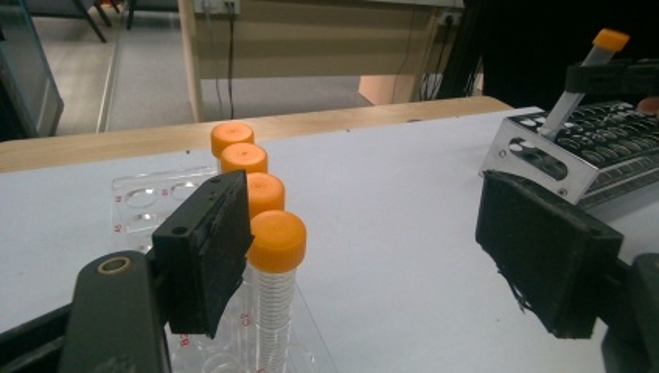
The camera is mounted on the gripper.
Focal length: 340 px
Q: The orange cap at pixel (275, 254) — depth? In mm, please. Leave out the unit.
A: 111
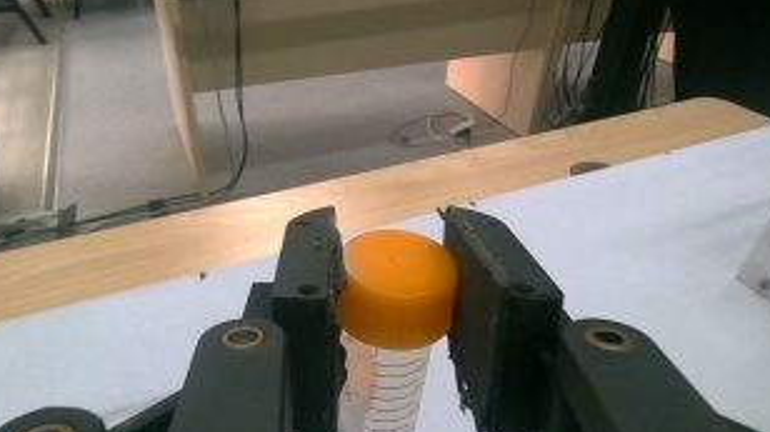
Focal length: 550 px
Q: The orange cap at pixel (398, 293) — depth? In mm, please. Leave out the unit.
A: 92
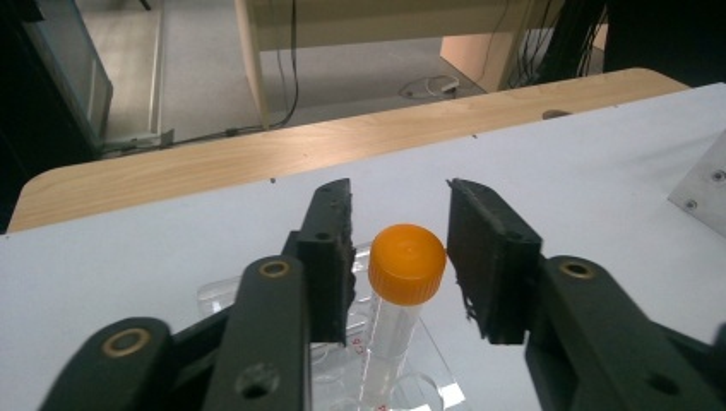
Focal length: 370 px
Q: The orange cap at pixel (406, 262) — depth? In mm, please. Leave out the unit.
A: 93
